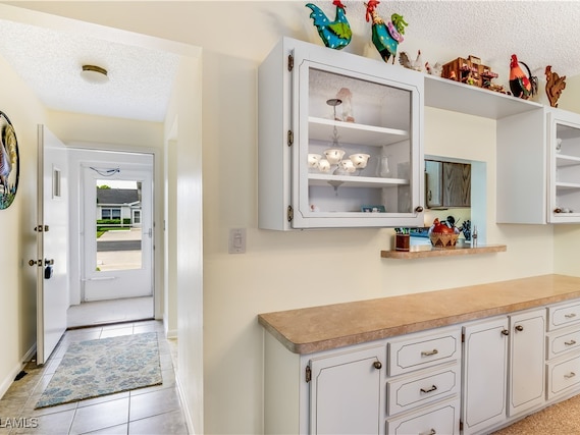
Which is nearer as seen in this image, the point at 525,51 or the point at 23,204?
the point at 525,51

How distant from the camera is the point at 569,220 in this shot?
2.43 meters

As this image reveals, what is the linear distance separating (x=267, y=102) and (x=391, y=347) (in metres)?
1.31

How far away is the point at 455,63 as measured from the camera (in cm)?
207

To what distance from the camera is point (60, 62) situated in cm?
246

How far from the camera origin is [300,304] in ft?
5.92

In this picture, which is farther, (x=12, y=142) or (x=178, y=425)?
(x=12, y=142)

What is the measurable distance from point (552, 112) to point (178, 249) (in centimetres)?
291

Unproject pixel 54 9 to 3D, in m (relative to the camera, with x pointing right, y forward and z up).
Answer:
(-0.98, 1.37, 0.87)

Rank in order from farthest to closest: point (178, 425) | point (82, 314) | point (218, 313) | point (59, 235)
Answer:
point (82, 314)
point (59, 235)
point (178, 425)
point (218, 313)

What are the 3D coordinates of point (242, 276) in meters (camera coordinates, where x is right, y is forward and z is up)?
(-0.24, 1.67, -0.30)

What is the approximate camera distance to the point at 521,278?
2.64 metres

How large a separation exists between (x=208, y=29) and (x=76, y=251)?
14.0ft

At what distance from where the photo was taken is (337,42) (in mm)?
1572

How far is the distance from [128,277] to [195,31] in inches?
174

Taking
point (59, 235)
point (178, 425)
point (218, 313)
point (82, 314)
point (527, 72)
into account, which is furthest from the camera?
point (82, 314)

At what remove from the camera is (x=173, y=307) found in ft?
11.5

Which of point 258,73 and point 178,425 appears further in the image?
point 178,425

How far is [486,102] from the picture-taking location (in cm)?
219

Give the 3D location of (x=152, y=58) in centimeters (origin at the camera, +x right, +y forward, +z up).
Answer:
(-101, 240, 117)

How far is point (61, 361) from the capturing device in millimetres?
2946

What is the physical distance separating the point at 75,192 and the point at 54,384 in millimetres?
2881

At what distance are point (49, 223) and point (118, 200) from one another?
85.6 inches
